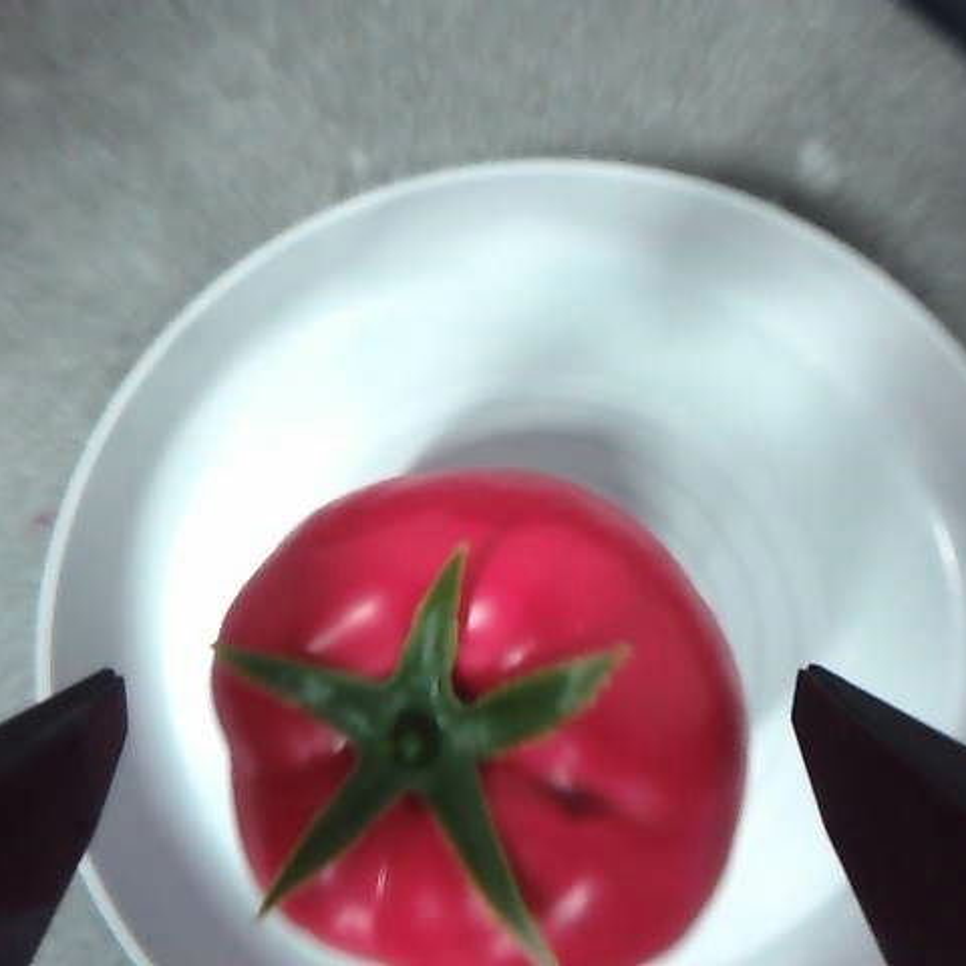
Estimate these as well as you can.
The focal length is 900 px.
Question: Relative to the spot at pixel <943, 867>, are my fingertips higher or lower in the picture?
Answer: Higher

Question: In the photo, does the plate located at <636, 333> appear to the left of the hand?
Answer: No

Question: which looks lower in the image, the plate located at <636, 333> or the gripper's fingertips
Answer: The gripper's fingertips

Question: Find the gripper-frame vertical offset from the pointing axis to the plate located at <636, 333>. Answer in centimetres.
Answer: 3.6 cm up

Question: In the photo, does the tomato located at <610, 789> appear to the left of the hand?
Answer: No

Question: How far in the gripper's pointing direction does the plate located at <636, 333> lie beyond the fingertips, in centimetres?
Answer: 6.7 cm

